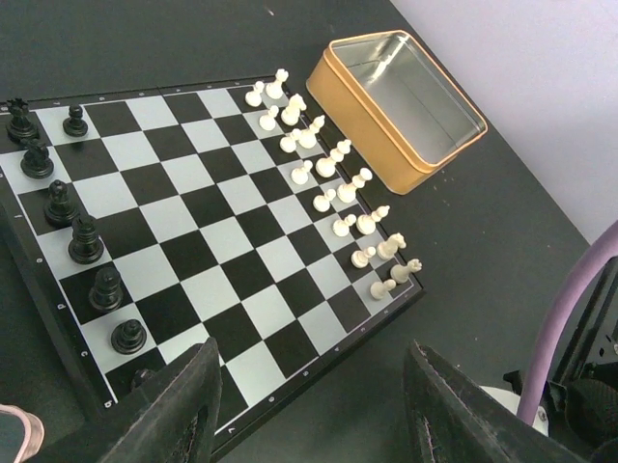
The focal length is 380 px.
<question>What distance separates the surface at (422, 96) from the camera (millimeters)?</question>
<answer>~545 mm</answer>
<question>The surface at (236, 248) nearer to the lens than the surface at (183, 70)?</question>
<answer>yes</answer>
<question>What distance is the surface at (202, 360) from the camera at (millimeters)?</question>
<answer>~87 mm</answer>
